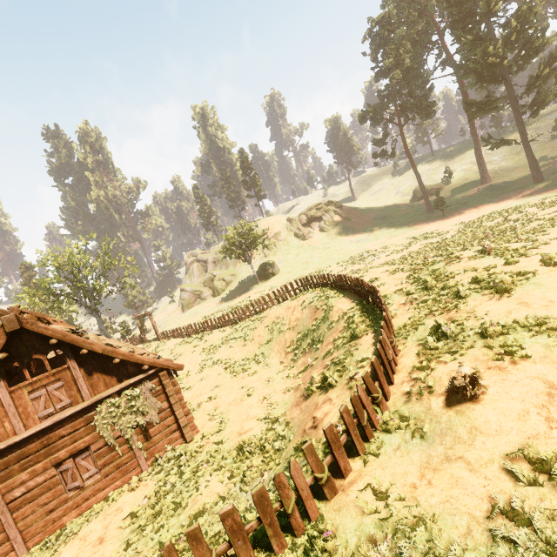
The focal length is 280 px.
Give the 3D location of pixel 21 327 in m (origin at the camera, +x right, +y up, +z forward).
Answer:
(-9.08, -1.74, 9.84)

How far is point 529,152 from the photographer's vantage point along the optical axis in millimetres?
35250

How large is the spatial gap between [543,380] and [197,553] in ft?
24.9

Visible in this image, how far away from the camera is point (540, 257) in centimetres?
1120

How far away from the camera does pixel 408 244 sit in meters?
32.5

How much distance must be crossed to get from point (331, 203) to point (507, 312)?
52363 millimetres

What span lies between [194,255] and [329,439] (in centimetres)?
7148

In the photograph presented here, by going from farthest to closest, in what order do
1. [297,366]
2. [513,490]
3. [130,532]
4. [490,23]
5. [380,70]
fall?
[380,70], [490,23], [297,366], [130,532], [513,490]

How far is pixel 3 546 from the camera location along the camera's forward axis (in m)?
9.16

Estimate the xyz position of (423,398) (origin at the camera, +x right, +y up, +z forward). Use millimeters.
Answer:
(3602, -2974, 6922)

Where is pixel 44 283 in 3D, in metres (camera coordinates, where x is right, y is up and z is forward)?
(-26.18, -0.54, 31.20)

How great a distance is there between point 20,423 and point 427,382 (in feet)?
44.6

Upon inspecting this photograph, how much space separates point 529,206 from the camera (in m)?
27.0

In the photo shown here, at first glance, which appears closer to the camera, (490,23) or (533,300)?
(533,300)

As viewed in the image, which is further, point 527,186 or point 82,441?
point 527,186

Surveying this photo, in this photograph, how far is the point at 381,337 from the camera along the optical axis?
8.31 m

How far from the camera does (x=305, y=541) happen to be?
484cm

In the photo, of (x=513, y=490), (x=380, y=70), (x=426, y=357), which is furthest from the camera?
(x=380, y=70)

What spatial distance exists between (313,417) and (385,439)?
3394 millimetres

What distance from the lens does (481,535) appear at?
4.09m

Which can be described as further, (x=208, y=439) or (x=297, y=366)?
(x=297, y=366)

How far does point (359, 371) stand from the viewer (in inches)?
386

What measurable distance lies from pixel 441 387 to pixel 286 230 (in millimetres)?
52929
